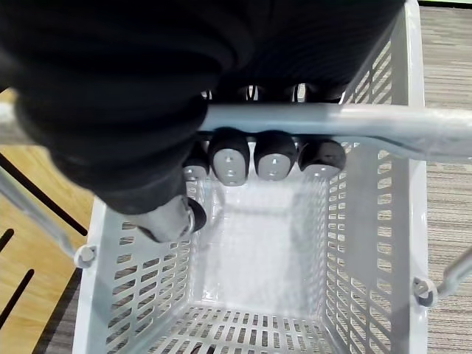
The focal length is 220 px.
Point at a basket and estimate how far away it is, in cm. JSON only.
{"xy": [304, 263], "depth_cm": 33.5}
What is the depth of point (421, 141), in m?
0.077
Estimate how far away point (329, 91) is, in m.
0.079
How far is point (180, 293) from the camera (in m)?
0.321
